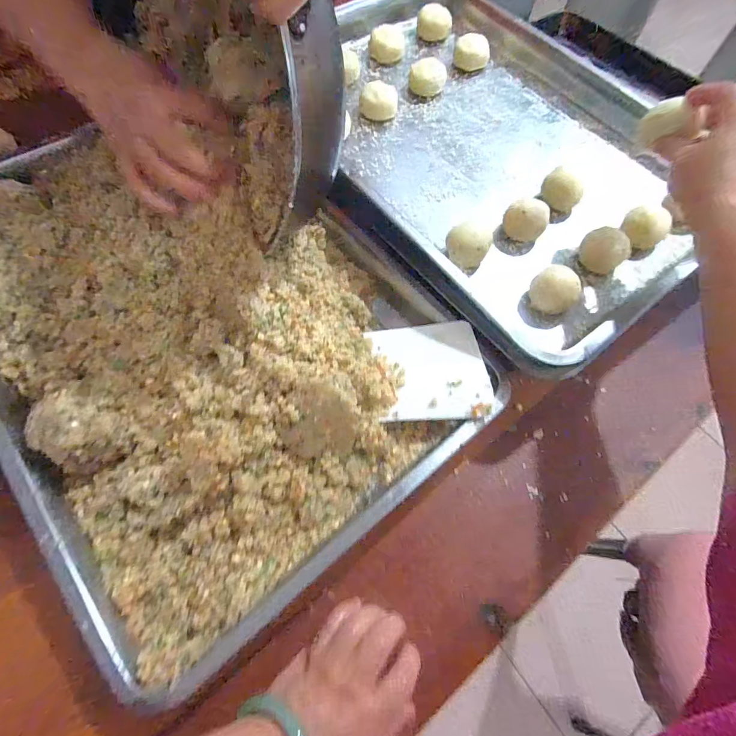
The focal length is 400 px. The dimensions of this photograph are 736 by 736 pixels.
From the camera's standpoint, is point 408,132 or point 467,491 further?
point 408,132

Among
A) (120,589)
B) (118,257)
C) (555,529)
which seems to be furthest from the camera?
(118,257)

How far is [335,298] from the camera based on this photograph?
1.355ft

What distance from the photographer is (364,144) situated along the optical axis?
0.52 metres

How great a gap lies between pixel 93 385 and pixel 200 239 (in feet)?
0.53

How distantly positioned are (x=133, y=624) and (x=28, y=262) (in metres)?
0.36

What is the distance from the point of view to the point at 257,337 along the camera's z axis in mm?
359

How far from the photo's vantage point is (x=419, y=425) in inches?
15.21

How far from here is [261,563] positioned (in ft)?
1.08

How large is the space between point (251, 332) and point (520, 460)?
286 millimetres

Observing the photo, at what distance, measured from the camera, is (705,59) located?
1672 mm

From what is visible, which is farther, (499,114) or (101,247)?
(499,114)

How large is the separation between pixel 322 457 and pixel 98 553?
0.19 metres

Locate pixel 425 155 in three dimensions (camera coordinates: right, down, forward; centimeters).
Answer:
(7.5, -27.6, 51.5)

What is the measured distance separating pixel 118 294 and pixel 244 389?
16.4 centimetres

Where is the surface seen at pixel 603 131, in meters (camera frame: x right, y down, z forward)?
(0.306, -0.307, 0.515)

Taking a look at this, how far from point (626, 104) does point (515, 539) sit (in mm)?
570

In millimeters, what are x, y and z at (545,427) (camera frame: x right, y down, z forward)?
(180, 60, 400)

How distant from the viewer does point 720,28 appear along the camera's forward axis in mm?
1597

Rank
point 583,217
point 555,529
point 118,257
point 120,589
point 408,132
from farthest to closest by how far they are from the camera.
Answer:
point 408,132 > point 583,217 > point 118,257 > point 555,529 > point 120,589

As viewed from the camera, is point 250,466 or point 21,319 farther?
point 21,319

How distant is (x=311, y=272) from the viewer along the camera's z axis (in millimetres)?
415

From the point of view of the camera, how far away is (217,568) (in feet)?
1.06
